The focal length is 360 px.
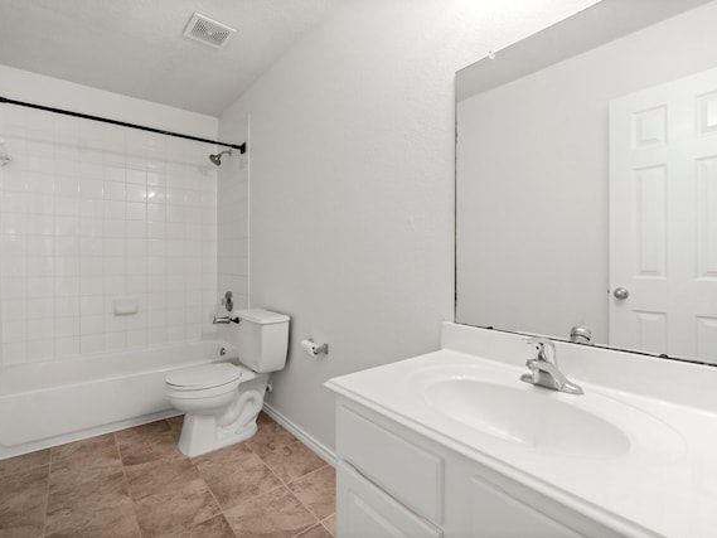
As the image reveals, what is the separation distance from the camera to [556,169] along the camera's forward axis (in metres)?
1.09

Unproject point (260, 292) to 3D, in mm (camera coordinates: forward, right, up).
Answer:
(2514, -694, -167)

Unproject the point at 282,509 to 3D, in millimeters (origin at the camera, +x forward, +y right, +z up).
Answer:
(1544, -327, -1032)

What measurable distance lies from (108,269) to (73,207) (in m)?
0.51

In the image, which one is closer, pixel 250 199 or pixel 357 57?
pixel 357 57

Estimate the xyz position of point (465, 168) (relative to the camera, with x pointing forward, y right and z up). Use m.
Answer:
(1.30, 0.37, 0.36)

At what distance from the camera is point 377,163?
162 centimetres

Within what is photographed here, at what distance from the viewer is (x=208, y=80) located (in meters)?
2.53

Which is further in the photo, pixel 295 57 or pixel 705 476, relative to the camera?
pixel 295 57

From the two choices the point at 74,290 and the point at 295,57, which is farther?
the point at 74,290

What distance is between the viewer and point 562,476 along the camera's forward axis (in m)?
0.55

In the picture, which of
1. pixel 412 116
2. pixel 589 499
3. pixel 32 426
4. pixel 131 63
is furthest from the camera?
pixel 131 63

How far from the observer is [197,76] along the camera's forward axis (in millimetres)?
2478

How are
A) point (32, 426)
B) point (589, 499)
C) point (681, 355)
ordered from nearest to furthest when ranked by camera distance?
point (589, 499) → point (681, 355) → point (32, 426)

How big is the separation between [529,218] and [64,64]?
2976 mm

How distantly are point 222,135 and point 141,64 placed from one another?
0.87 meters

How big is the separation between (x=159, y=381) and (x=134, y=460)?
537mm

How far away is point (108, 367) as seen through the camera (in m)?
2.64

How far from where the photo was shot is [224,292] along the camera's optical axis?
3.11m

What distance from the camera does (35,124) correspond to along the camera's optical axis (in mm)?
2455

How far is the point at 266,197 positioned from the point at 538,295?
1.86 m

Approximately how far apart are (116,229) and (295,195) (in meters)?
1.65

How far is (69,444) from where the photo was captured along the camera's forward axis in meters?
2.01
